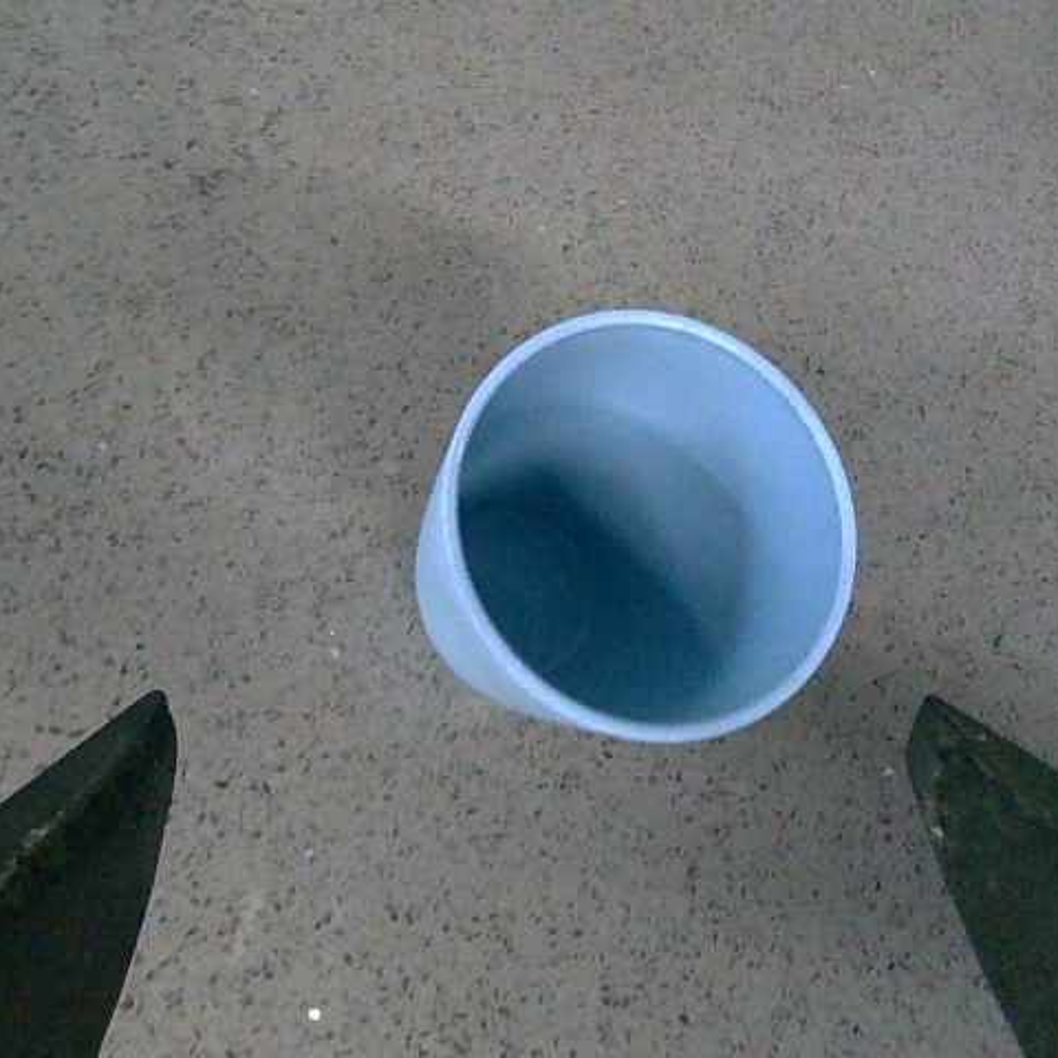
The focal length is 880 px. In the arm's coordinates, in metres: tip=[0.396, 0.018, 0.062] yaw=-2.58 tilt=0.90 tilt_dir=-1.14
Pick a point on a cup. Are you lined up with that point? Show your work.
Cup: at (638, 552)
Where the gripper would land, going straight down: (388, 806)
Gap right in the image ≈ 0.059 m
Gap up in the image ≈ 0.063 m
Image right, in the arm's axes = (cos(yaw), sin(yaw)) = (cos(-2.58), sin(-2.58)) = (-0.846, -0.533)
Image up, in the arm's axes = (-sin(yaw), cos(yaw)) = (0.533, -0.846)
Move = gap right * image right + gap up * image up = 0.059 * (-0.846, -0.533) + 0.063 * (0.533, -0.846) = (-0.016, -0.085) m
Target = tip + move = (0.396, 0.018) + (-0.016, -0.085) = (0.380, -0.067) m
Length of the move = sqrt((-0.016)^2 + (-0.085)^2) = 0.086 m
Lined up (within 0.02 m)? 0.086 >= 0.02, so no
